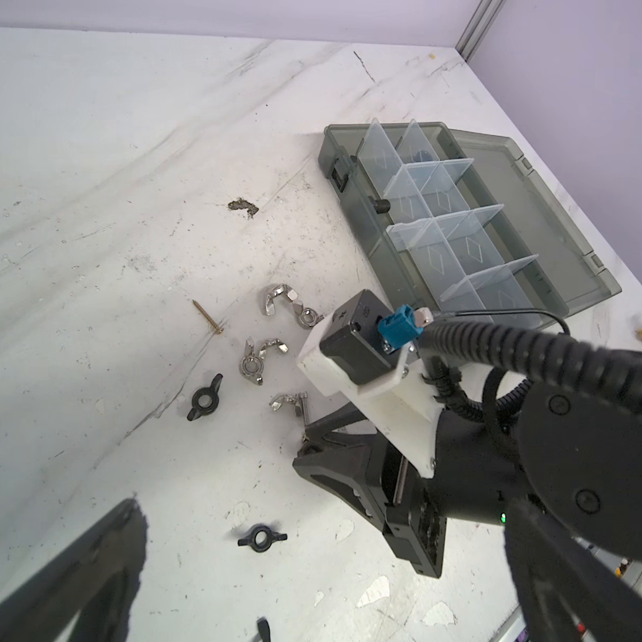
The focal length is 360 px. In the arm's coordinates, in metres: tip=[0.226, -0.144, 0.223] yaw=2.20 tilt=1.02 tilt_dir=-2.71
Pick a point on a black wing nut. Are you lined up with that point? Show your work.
Black wing nut: at (261, 537)
Where the gripper would land if it went straight down: (238, 537)
Gap right in the image ≈ 0.017 m
Gap up in the image ≈ 0.000 m
Image right, in the arm's axes = (cos(yaw), sin(yaw)) = (cos(2.20), sin(2.20)) = (-0.589, 0.808)
Image up, in the arm's axes = (-sin(yaw), cos(yaw)) = (-0.808, -0.589)
Move = gap right × image right + gap up × image up = 0.017 × (-0.589, 0.808) + 0.000 × (-0.808, -0.589) = (-0.010, 0.014) m
Goal = tip + move = (0.226, -0.144) + (-0.010, 0.014) = (0.216, -0.130) m
Length of the move = √((-0.010)² + 0.014²) = 0.017 m
Lined up (within 0.02 m)? 0.017 < 0.02, so yes
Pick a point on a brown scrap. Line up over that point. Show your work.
Brown scrap: at (241, 205)
Where the gripper would land if it went straight down: (238, 537)
Gap right in the image ≈ -0.032 m
Gap up in the image ≈ 0.293 m
Image right, in the arm's axes = (cos(yaw), sin(yaw)) = (cos(2.20), sin(2.20)) = (-0.589, 0.808)
Image up, in the arm's axes = (-sin(yaw), cos(yaw)) = (-0.808, -0.589)
Move = gap right × image right + gap up × image up = -0.032 × (-0.589, 0.808) + 0.293 × (-0.808, -0.589) = (-0.218, -0.198) m
Goal = tip + move = (0.226, -0.144) + (-0.218, -0.198) = (0.008, -0.342) m
Length of the move = √((-0.218)² + (-0.198)²) = 0.294 m
Lined up before the move (within 0.02 m)? 0.294 ≥ 0.02, so no
